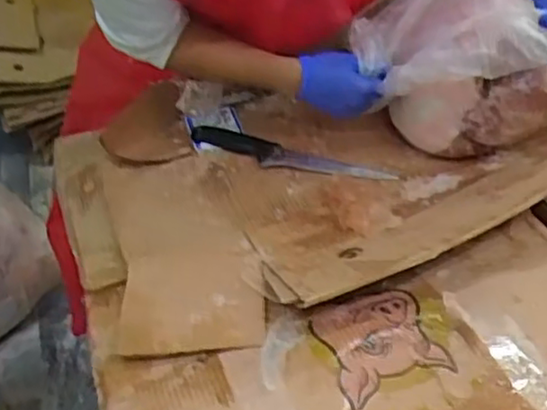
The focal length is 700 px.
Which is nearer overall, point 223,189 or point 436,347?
point 436,347

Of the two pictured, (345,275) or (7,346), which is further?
(7,346)

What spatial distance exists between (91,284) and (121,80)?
0.406m

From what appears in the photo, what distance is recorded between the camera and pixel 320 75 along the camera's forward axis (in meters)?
0.950

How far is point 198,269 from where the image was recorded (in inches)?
33.96

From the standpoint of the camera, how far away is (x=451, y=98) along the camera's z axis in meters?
0.902

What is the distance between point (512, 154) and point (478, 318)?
0.316m

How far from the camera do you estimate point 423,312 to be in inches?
31.07

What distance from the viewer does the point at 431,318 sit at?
780mm

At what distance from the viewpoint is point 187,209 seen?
97.7cm

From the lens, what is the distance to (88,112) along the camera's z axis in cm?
125.3

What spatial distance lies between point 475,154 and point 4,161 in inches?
74.35

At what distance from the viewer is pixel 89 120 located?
49.99 inches

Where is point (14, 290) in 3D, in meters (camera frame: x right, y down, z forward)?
(-0.562, 0.187, 1.554)

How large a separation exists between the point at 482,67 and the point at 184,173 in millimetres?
431

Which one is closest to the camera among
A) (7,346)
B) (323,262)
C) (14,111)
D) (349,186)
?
(323,262)

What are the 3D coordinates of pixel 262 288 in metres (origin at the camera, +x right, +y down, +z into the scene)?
(-0.013, 0.097, 0.817)

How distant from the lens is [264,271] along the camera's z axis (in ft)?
2.748

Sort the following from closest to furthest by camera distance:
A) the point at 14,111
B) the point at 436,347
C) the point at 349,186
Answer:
the point at 436,347
the point at 349,186
the point at 14,111

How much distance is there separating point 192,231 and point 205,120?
0.205 metres

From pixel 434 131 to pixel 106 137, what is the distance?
0.461 metres

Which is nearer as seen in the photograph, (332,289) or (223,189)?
(332,289)

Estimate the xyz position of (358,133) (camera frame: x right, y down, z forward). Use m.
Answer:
(0.129, -0.108, 1.059)
